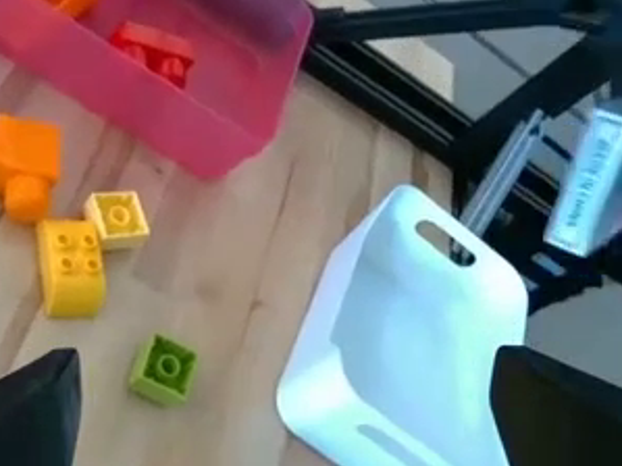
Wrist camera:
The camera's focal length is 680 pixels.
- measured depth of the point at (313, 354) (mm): 428
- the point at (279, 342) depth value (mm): 474
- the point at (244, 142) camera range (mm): 461
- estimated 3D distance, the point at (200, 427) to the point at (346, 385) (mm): 95
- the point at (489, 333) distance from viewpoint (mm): 533
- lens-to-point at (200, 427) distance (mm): 404
